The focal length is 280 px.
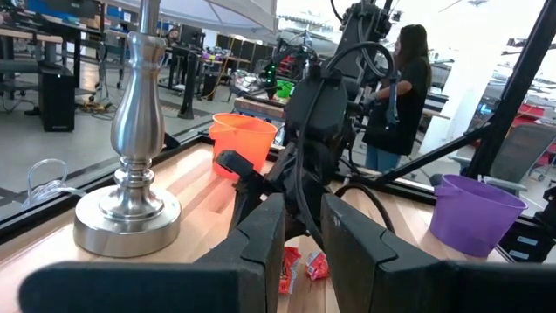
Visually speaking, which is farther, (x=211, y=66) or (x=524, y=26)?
(x=211, y=66)

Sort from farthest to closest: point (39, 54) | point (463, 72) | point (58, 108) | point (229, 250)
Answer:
point (463, 72)
point (39, 54)
point (58, 108)
point (229, 250)

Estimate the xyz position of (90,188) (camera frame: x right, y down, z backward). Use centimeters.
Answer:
(-28.0, 4.8, -42.0)

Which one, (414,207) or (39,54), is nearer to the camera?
(414,207)

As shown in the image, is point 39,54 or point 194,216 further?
point 39,54

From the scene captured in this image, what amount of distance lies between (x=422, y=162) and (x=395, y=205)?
149mm

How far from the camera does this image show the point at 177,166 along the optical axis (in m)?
0.615

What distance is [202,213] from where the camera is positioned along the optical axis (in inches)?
18.21

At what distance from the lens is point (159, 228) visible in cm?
35.1

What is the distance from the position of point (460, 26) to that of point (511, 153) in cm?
255.2

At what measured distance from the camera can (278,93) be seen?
7.540 ft

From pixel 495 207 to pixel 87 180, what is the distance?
69.7 centimetres

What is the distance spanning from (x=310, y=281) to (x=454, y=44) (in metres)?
5.427

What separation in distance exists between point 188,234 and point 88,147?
3061 mm

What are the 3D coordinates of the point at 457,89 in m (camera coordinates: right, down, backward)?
(2.906, -1.079, -4.525)

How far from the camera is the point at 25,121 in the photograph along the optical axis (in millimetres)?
3123

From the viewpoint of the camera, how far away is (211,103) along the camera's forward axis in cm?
573.7

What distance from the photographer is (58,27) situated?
356.4cm

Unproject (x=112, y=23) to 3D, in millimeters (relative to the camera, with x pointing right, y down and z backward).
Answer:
(-2824, -2267, -4802)

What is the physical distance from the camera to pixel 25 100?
132.17 inches

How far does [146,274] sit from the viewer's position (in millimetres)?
35

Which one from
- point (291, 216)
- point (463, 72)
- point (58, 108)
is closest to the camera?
point (291, 216)

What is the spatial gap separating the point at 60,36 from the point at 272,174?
14.448 feet
